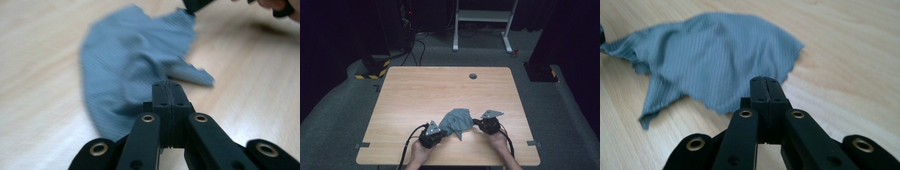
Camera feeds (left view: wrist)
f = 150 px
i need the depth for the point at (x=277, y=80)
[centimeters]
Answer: Roughly 17.4 centimeters.
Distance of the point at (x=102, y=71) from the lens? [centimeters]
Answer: Approximately 14.5 centimeters.
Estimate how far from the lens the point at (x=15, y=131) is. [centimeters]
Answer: I'd say 12.4 centimeters.
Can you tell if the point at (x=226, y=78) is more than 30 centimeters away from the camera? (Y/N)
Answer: N
